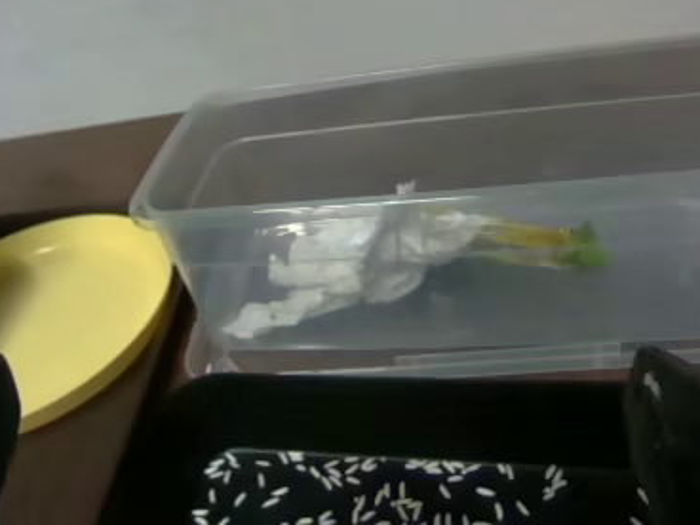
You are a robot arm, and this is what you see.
In the direction the gripper is pointing, how far off is the plate at (54, 297)? Use a full sentence.
Answer: Depth-wise, along the approach, the plate at (54, 297) lies in front of the fingers by 0.262 m.
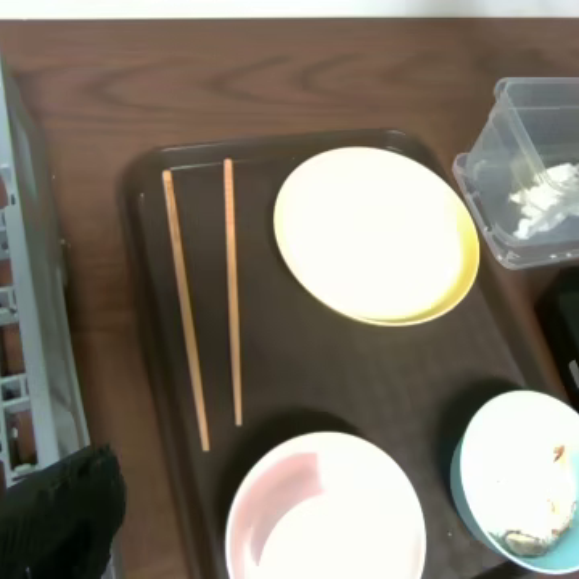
In the direction the gripper is pointing, how far off is the bowl at (327, 521)? Use a full sentence.
Answer: Depth-wise, along the approach, the bowl at (327, 521) lies in front of the fingers by 0.171 m.
